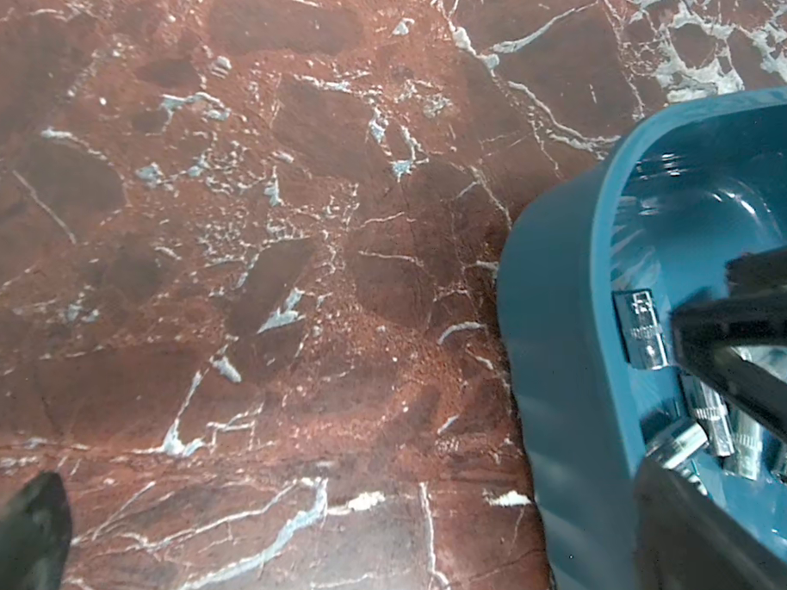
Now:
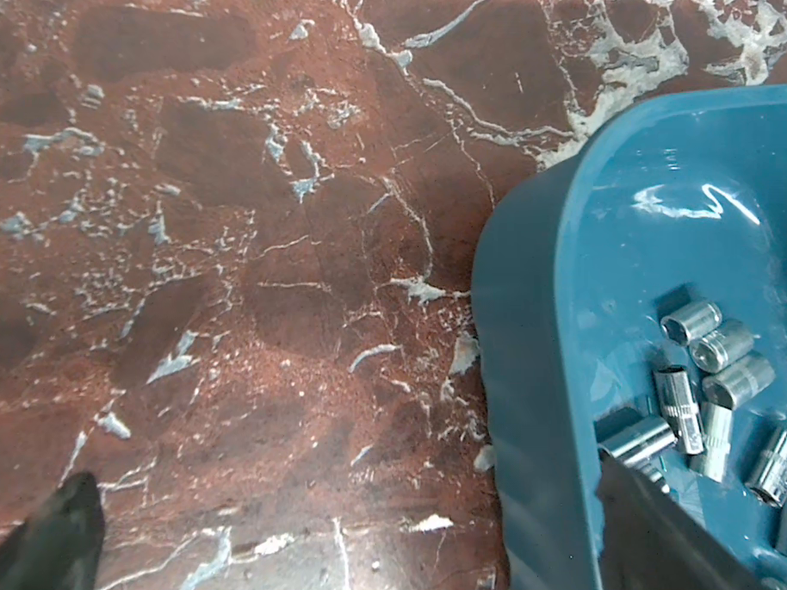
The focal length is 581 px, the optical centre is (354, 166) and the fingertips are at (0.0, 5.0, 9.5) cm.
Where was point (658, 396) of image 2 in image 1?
[686, 399]
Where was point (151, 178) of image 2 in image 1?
[269, 145]
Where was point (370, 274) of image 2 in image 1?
[459, 254]
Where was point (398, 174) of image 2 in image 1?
[485, 165]
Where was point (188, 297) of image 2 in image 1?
[297, 257]
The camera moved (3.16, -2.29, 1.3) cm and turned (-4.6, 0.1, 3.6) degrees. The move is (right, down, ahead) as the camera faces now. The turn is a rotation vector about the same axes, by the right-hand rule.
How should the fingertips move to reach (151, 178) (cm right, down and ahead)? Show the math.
Match in image 1: (269, 145)
Lens distortion: small
Without the rotation = (269, 145) rotated by (4.6, -0.1, -3.6) degrees = (265, 104)
Shift in x = 265 - 151 = 114 px
Pixels from centre = 265 - 354 = -89 px
Depth = (focal length * move right - pixels from centre * move ahead) / shift = (581 * 3.16 - (-89) * 1.3) / 114 = (1835.96 - (-115.7)) / 114 = 1951.66 / 114 = 17.1 cm
Right of the camera = (x - centre x) * depth / focal length = (151 - 354) * 17.1 / 581 = -6.0 cm
Down from the camera = (y - centre y) * depth / focal length = (178 - 166) * 17.1 / 581 = 0.4 cm
Offset = (right, down, depth) - fingertips = (-6.0, 0.4, 17.1) - (0.0, 5.0, 9.5) = (-6.0, -4.6, 7.6) cm
Between the fingers? no
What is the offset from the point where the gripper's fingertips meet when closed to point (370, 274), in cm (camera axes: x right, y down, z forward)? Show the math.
Match in image 1: (459, 254)
Lens distortion: small
Without the rotation = (459, 254) rotated by (4.6, -0.1, -3.6) degrees = (461, 200)
Shift in x = 461 - 370 = 91 px
Pixels from centre = 461 - 354 = 107 px
Depth = (focal length * move right - pixels from centre * move ahead) / shift = (581 * 3.16 - 107 * 1.3) / 91 = (1835.96 - 139.1) / 91 = 1696.86 / 91 = 18.6 cm
Right of the camera: about 0.5 cm
Down from the camera: about 3.2 cm
Offset = (right, down, depth) - fingertips = (0.5, 3.2, 18.6) - (0.0, 5.0, 9.5) = (0.5, -1.8, 9.1) cm
Between the fingers? no
